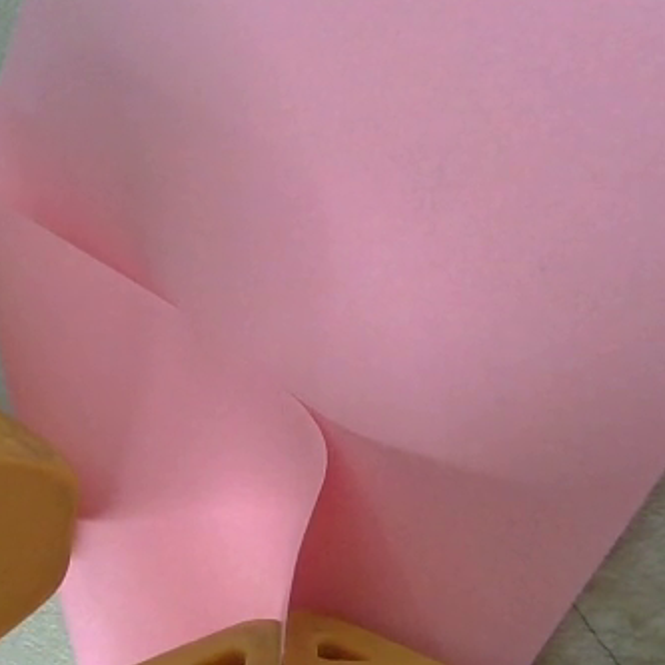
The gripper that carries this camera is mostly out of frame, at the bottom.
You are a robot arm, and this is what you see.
In the end effector's own frame, reaching the pink paper sheet at (390,214) takes a move of 10 millimetres to the right, 50 millimetres up and 11 millimetres forward.
